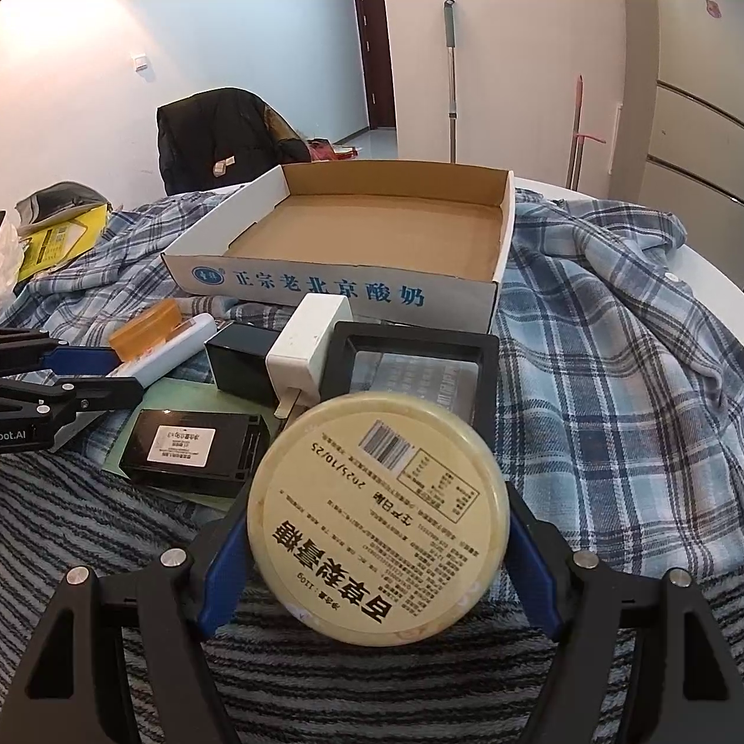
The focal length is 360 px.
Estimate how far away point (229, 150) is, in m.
1.108
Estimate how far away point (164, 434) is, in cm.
14.4
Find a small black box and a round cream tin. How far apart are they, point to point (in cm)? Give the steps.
Small black box: pixel (237, 366), depth ≈ 17.0 cm
Round cream tin: pixel (378, 516), depth ≈ 8.2 cm
Offset across the image ≈ 8.1 cm
Depth offset = 17.0 − 8.2 = 8.8 cm
Straight-line distance = √(offset across the image² + depth offset²) = √(8.1² + 8.8²) = 12.0 cm
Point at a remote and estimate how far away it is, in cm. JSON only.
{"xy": [172, 351], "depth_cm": 18.6}
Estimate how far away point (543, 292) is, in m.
0.226
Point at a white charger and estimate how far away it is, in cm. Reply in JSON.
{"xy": [307, 345], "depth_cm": 14.3}
